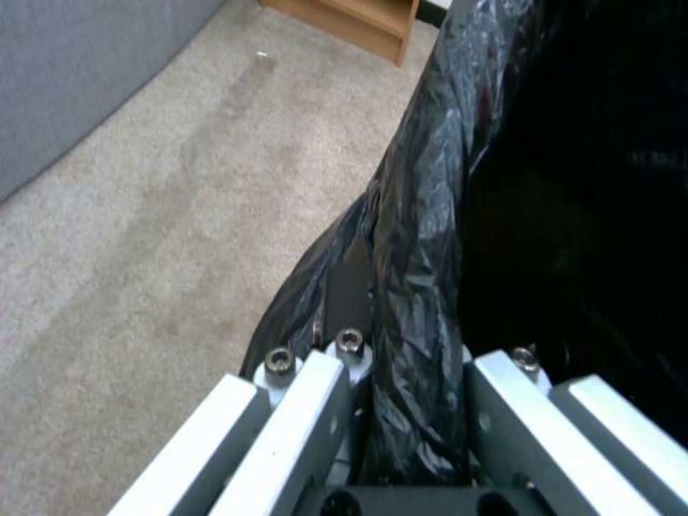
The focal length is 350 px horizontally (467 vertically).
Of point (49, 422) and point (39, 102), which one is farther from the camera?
point (39, 102)

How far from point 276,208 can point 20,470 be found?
0.36 meters

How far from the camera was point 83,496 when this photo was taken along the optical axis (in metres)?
0.31

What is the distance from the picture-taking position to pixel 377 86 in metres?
0.84

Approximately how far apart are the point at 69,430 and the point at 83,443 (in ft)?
0.06

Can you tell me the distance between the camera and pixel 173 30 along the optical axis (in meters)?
0.66

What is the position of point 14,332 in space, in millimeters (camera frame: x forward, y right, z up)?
(367, -349, -58)

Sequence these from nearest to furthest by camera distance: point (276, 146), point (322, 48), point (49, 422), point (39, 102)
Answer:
1. point (49, 422)
2. point (39, 102)
3. point (276, 146)
4. point (322, 48)

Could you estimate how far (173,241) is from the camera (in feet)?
1.55

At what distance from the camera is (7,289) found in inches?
15.24

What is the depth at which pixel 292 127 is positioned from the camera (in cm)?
66.8

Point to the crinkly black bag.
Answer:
[422, 236]

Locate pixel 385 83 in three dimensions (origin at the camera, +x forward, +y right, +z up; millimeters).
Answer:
(854, 99, 322)

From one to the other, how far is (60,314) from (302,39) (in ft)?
2.27

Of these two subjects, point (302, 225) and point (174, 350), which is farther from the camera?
point (302, 225)

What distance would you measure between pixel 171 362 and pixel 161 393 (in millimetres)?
29

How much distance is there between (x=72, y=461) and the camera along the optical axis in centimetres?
32.3

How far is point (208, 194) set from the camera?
1.740 ft
